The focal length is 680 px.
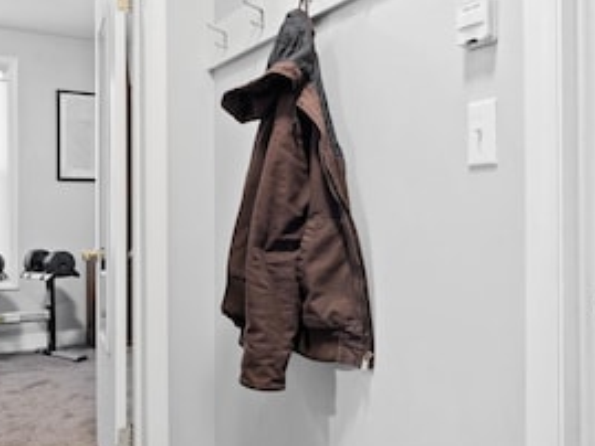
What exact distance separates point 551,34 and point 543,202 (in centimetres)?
28

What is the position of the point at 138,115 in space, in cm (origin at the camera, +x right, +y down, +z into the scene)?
(-54, -37, 240)

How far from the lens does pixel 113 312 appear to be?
2.57m

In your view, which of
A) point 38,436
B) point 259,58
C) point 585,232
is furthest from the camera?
point 38,436

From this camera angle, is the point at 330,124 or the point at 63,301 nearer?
the point at 330,124

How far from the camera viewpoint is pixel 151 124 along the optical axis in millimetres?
2366

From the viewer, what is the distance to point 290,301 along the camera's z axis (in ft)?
5.28

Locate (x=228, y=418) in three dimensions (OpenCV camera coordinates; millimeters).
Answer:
(-227, 671, 2334)

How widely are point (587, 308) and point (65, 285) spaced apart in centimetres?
540

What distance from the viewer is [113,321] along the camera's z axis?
2.58m

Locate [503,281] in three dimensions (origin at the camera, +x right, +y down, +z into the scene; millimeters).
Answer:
(385, 109, 1231)

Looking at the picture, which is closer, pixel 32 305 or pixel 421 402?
pixel 421 402

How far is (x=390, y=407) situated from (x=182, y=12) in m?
1.59

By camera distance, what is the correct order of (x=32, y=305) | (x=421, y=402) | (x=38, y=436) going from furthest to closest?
(x=32, y=305) > (x=38, y=436) > (x=421, y=402)

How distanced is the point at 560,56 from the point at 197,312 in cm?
166

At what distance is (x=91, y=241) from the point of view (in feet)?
20.3

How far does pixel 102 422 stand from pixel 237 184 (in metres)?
1.38

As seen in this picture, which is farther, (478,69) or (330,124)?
(330,124)

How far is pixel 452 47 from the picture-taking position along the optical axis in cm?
136

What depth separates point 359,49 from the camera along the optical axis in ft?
5.41

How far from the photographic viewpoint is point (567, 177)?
1106mm

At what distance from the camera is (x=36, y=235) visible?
589 cm

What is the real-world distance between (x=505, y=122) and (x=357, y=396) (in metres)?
0.78
